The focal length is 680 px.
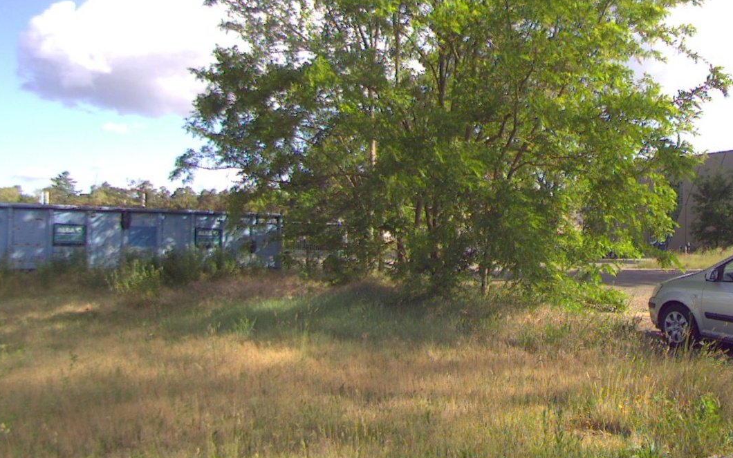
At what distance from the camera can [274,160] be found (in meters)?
14.5

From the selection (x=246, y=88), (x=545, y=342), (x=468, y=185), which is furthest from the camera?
(x=246, y=88)

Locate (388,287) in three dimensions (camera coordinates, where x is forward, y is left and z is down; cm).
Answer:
(1123, -38, 91)

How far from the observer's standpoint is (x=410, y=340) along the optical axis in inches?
332

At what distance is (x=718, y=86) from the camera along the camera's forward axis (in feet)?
33.4

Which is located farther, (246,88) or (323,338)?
(246,88)

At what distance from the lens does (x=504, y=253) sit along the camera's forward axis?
8.61 metres

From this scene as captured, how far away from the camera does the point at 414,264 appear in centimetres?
1127

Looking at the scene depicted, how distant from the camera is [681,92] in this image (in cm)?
1038

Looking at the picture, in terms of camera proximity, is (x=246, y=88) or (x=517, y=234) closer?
(x=517, y=234)

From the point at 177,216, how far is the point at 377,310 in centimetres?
938

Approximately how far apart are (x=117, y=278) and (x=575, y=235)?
303 inches

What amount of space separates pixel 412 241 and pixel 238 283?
4194 mm

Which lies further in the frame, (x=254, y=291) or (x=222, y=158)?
(x=222, y=158)

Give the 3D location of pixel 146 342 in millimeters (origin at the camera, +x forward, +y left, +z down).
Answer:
(8374, 2499, 1267)

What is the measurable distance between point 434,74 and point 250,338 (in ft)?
21.9

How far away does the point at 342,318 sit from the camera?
9.56 m

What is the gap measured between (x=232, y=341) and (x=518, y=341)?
3.46 m

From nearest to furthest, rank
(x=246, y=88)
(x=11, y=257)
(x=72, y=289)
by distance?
(x=246, y=88) < (x=72, y=289) < (x=11, y=257)

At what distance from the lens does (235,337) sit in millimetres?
8545

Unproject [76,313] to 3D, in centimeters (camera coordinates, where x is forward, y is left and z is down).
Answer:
(1058, 410, 118)

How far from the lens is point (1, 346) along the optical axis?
837 centimetres

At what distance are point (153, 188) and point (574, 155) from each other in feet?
35.6
